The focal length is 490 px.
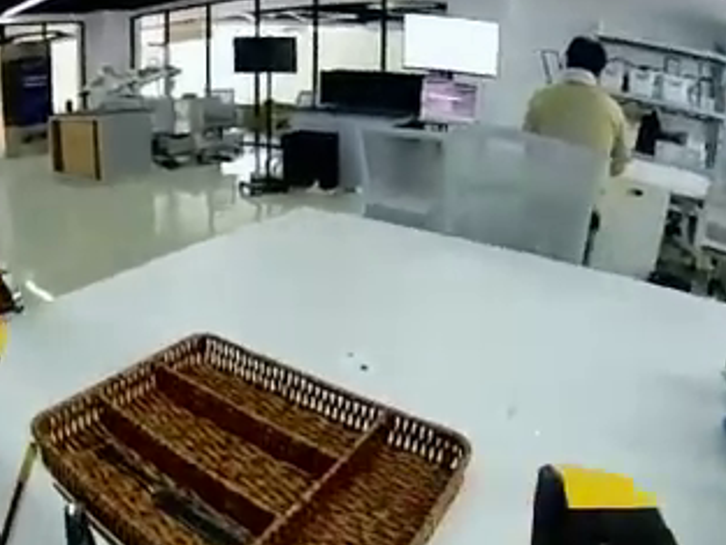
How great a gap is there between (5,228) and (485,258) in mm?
3870

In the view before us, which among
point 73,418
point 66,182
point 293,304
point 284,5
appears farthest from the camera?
point 284,5

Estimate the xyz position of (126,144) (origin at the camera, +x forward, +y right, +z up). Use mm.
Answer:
(4821, -2562, 1422)

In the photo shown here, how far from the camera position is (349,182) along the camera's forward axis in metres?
4.763

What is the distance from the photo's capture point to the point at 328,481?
0.392m

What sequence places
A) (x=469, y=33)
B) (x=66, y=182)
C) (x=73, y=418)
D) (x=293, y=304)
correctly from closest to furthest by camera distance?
(x=73, y=418), (x=293, y=304), (x=469, y=33), (x=66, y=182)

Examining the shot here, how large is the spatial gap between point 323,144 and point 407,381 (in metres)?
4.321

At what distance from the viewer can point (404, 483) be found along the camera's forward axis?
1.462 feet

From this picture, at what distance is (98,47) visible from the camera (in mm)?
5448

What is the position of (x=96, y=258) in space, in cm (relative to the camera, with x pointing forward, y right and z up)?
(290.4, -175.0, 8.5)

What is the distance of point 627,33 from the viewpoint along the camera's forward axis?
411.0 centimetres

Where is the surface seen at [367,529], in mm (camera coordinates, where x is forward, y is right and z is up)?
(387, 14, -223)

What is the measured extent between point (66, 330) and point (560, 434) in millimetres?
700

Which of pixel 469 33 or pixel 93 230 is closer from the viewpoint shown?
pixel 469 33

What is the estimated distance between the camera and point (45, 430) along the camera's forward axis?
1.278ft

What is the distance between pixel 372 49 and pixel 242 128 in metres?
1.924

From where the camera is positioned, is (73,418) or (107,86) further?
(107,86)

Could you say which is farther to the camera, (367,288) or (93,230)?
(93,230)

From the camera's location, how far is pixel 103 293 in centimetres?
75.3

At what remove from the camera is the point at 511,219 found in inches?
48.27

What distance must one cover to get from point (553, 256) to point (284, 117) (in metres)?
4.773

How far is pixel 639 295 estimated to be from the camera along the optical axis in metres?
0.949

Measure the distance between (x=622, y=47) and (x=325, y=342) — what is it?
16.548 ft
